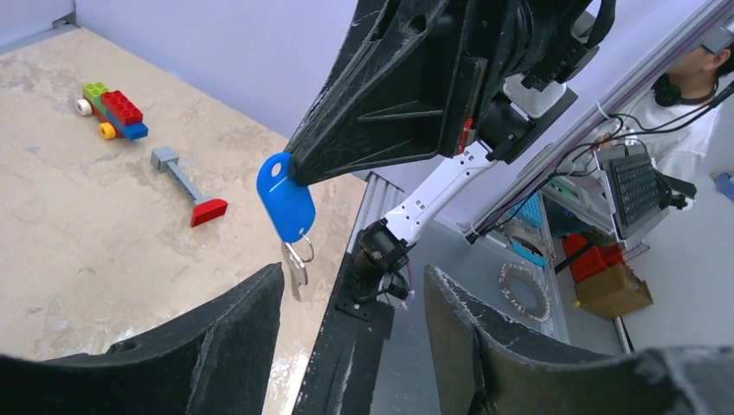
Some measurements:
Work out how far point (370, 314) is from the camera's viewpoint.
A) 31 cm
B) 67 cm
C) 142 cm
B
Work out how far point (538, 55) is from the camera's viewpoint.
A) 25 cm
B) 37 cm
C) 84 cm
D) 56 cm
A
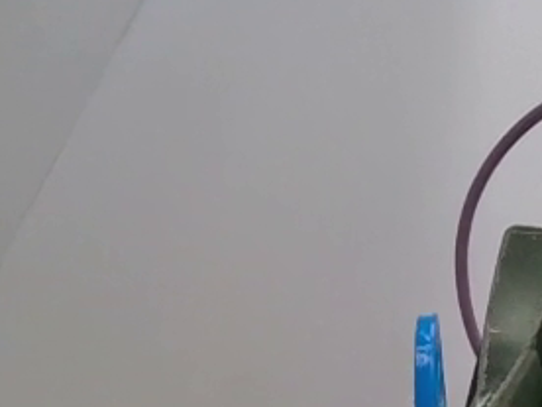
Work out how far point (268, 146) is from the camera's viewpoint.
A) 324 cm
B) 95 cm
C) 599 cm
D) 175 cm
B
Work out how far point (201, 390) is from the camera's viewpoint.
A) 44 cm
B) 448 cm
C) 95 cm
D) 207 cm
C
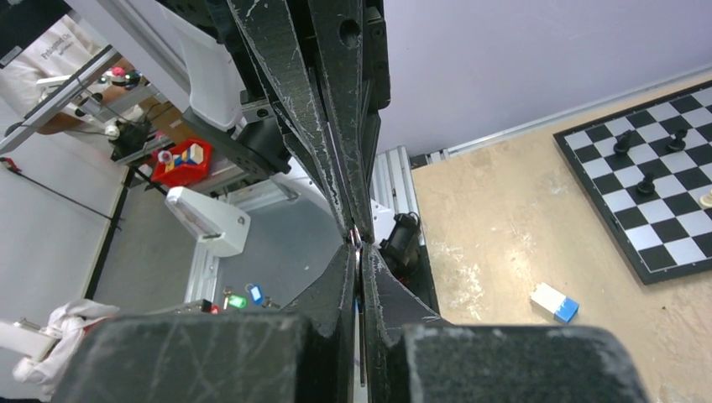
Work out how far point (484, 157) is from the camera's viewpoint.
A) 130 cm
B) 76 cm
B
Work out how far the white-and-blue block at pixel (554, 302) is from the camera's viewpoint.
A) 27 cm
B) 54 cm
C) 14 cm
B
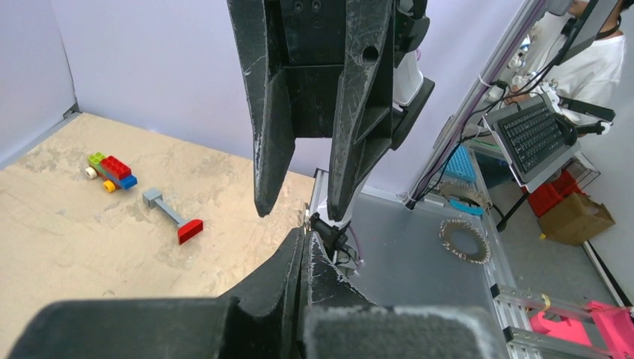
Work out how far the small brick car at pixel (111, 170) is from the camera's viewpoint.
A) 40 cm
B) 131 cm
C) 73 cm
C
Work out how far point (161, 39) is from the camera's viewpoint.
A) 38 cm
B) 166 cm
C) 18 cm
D) 79 cm
D
